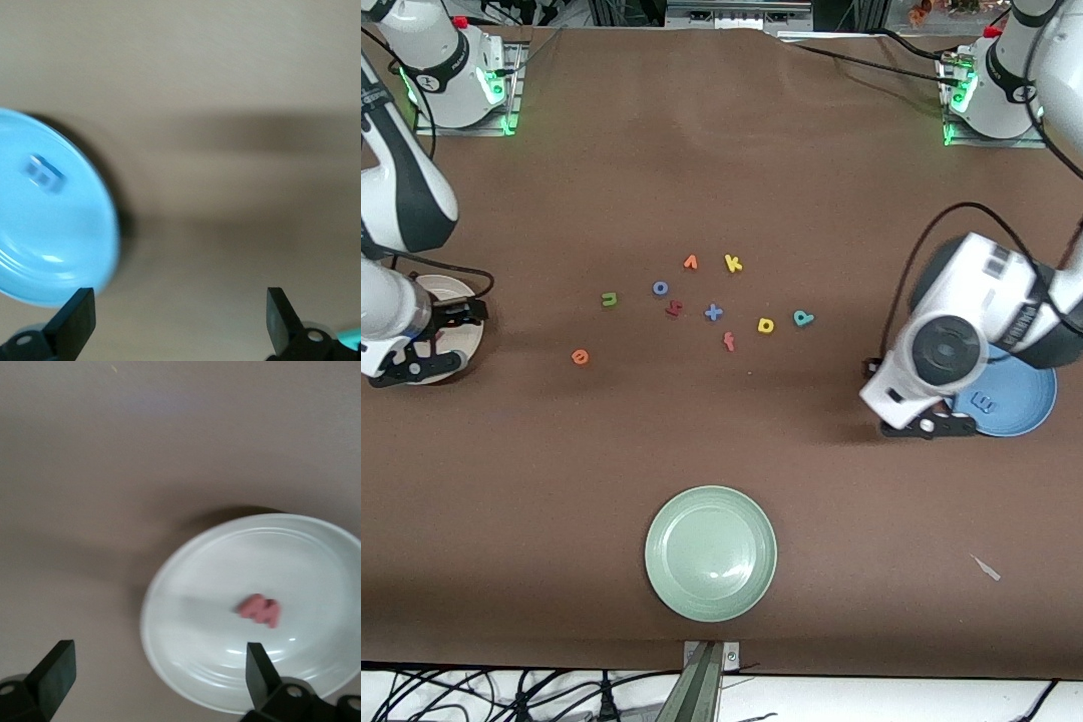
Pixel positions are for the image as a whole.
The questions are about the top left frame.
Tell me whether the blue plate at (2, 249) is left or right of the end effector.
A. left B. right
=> A.
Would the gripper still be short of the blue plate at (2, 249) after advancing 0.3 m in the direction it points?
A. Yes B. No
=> B.
